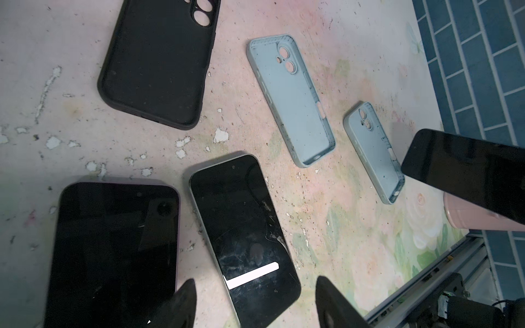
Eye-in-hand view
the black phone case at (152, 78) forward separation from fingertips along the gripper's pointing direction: 0.12 metres
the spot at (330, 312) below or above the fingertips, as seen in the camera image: below
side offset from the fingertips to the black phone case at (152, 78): left: 0.09 metres
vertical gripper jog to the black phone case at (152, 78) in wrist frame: up: 0.09 metres
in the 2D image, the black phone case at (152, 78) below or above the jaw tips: above
